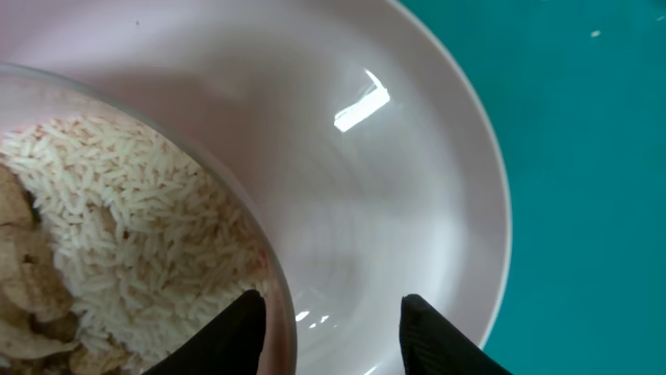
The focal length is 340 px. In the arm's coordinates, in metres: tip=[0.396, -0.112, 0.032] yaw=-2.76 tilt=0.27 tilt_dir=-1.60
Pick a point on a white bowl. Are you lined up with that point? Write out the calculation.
White bowl: at (310, 89)
Where the gripper would land: (321, 260)
Gap right in the picture ≈ -0.004 m
Gap up in the picture ≈ 0.062 m
Picture right, in the arm's axes = (cos(yaw), sin(yaw)) = (cos(-2.76), sin(-2.76)) = (-0.928, -0.372)
Picture up, in the arm's axes = (-sin(yaw), cos(yaw)) = (0.372, -0.928)
Move = gap right × picture right + gap up × picture up = -0.004 × (-0.928, -0.372) + 0.062 × (0.372, -0.928) = (0.027, -0.056) m
Target = tip + move = (0.396, -0.112) + (0.027, -0.056) = (0.423, -0.168) m
Distance to move = √(0.027² + (-0.056)²) = 0.062 m
Lined up (within 0.02 m)? 0.062 ≥ 0.02, so no
